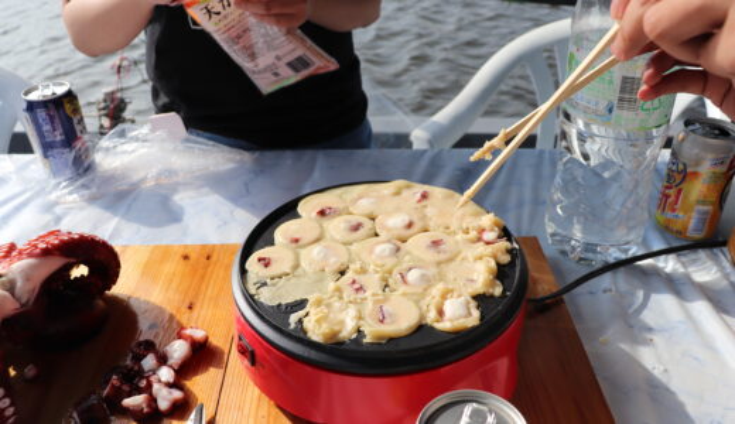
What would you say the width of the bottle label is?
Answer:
7.7cm.
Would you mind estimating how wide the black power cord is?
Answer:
0.6cm.
